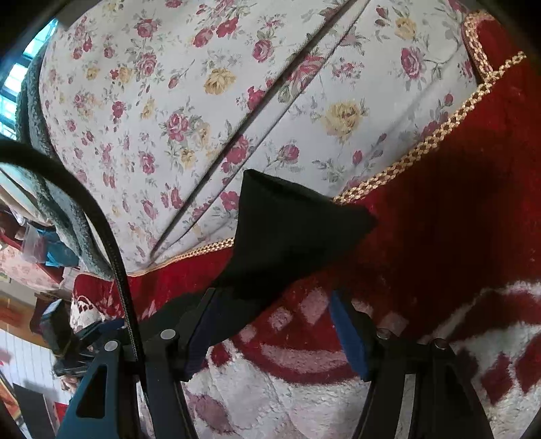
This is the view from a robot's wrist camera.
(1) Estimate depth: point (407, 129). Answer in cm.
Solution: Roughly 10.3 centimeters from the viewpoint.
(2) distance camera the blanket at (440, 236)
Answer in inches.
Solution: 3.9 inches, roughly.
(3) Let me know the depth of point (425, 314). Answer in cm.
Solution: I'd estimate 9.8 centimeters.
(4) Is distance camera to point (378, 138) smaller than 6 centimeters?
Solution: No.
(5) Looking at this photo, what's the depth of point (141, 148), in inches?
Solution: Somewhere near 7.3 inches.
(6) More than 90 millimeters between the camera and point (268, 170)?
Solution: Yes.
